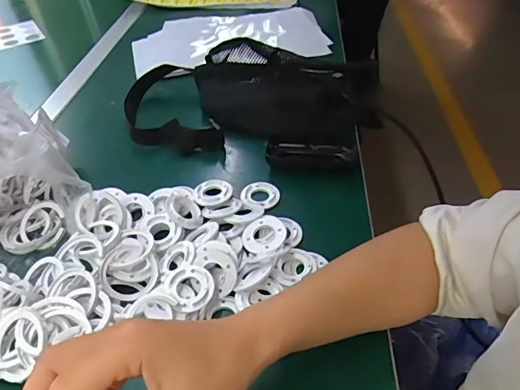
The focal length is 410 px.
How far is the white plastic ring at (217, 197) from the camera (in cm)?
47.1
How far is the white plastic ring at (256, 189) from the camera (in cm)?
48.3
